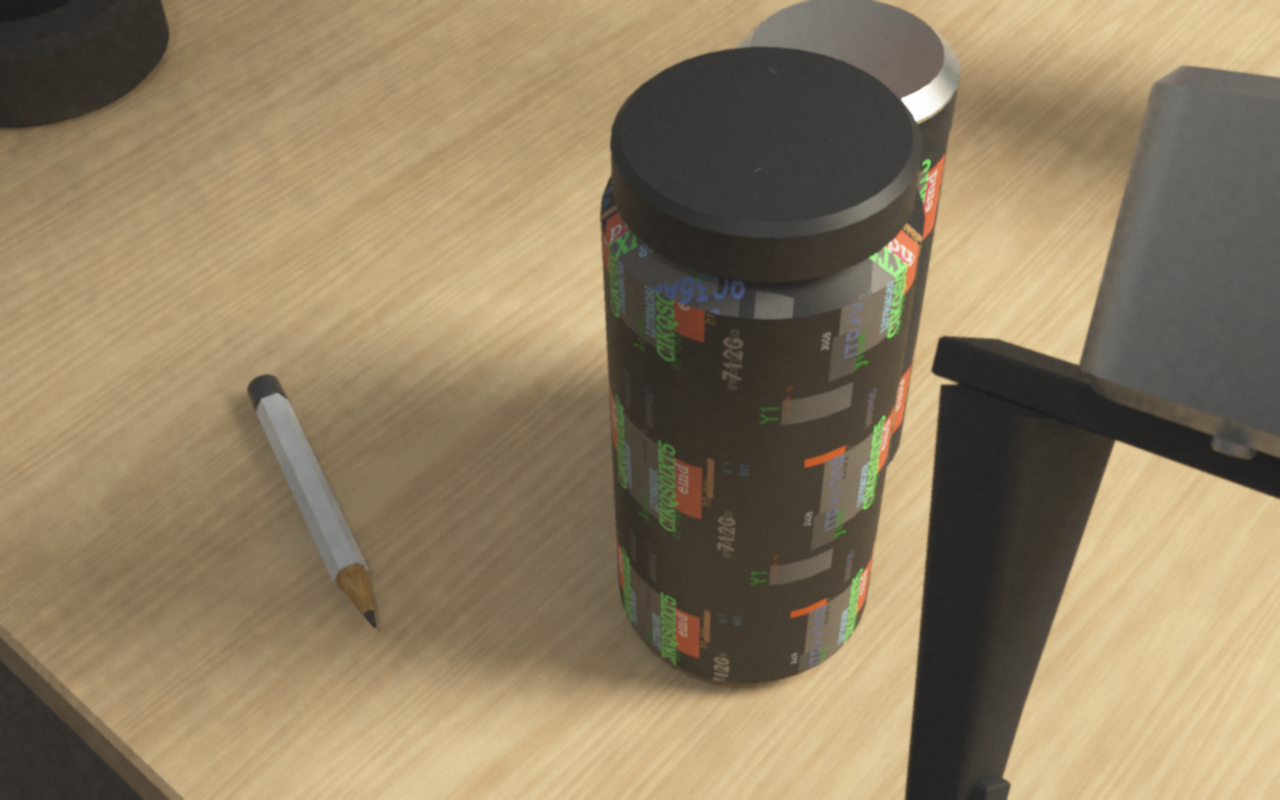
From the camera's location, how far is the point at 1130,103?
55.3cm

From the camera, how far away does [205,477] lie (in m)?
0.435

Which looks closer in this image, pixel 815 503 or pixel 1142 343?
pixel 1142 343

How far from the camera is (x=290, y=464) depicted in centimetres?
42.6

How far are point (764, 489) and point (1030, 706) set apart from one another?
0.357 feet

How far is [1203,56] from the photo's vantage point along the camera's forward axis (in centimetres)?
57.3

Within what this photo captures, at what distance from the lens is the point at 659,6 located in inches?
23.84

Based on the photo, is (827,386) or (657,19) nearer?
(827,386)

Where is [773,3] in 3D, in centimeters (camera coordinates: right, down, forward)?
(5.5, -16.2, 60.5)

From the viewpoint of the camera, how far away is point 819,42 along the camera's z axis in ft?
1.137

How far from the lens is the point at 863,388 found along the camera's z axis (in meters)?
0.308

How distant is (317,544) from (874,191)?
0.203 m

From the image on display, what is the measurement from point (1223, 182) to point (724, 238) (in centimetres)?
11.5

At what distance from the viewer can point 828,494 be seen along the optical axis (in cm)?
32.8

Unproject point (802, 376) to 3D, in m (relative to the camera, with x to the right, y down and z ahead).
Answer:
(0.032, -0.005, 0.296)

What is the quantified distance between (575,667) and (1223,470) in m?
0.233

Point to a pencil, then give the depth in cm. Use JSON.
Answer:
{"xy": [312, 492], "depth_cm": 41.8}
